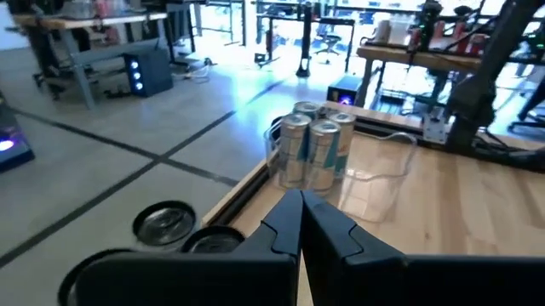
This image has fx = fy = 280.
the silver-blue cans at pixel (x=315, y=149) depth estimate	1.6 feet.
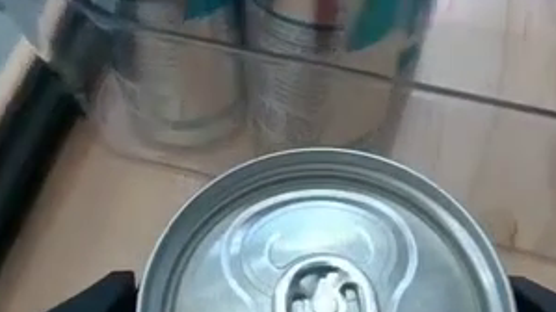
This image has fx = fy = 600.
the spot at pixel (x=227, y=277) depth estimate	0.3 feet.
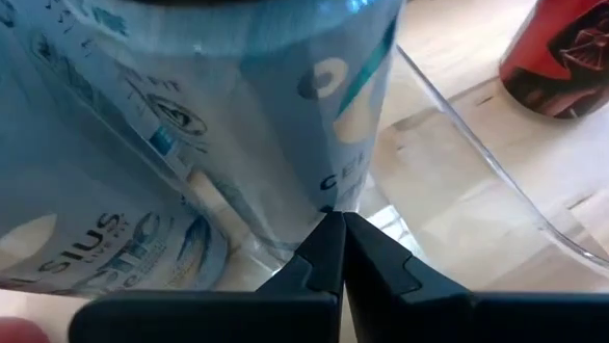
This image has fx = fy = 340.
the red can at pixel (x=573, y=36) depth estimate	0.5 feet.
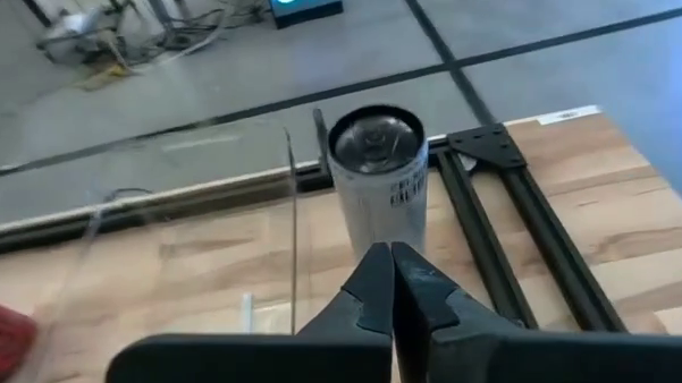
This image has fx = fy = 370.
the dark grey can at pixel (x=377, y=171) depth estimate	0.6 feet.
